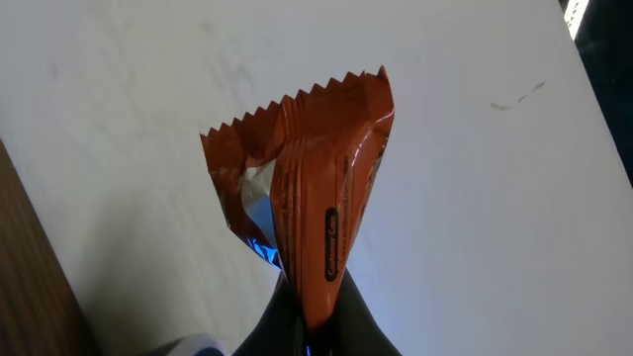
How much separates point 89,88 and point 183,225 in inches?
3.89

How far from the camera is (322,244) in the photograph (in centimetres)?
7.1

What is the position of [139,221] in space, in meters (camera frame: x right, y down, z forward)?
(-0.107, 0.027, 0.197)

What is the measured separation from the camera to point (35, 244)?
0.18 m

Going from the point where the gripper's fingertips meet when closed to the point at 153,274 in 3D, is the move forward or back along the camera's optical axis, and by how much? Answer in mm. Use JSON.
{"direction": "forward", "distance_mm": 104}

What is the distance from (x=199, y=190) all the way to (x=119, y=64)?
0.289 feet

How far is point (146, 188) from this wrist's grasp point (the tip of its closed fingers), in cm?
14.6

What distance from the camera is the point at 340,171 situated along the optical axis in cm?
7.2

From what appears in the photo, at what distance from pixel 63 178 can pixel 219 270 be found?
10.9 cm

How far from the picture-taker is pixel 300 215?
0.07 metres

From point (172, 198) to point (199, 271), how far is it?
1.91 inches

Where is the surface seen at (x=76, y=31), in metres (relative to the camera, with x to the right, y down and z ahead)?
(-0.139, -0.086, 0.187)

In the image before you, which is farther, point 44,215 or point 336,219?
point 44,215

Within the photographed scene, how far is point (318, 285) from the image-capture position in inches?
2.77

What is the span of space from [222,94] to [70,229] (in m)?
0.12

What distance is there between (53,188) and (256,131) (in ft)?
0.60

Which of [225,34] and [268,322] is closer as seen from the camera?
[268,322]

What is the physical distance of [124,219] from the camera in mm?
196

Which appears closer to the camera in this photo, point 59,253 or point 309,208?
point 309,208

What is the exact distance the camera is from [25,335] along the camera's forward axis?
0.16 m

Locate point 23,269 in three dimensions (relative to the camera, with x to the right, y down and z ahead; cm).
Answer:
(-15.5, 5.0, 17.0)

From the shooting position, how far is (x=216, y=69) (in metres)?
0.20

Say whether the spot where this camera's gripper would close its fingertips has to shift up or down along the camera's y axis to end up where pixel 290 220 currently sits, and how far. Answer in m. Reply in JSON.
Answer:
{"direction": "up", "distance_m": 0.025}

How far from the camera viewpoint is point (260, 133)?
0.260 feet

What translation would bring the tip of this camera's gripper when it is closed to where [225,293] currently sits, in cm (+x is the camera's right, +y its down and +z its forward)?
(-5.5, 3.8, 10.5)
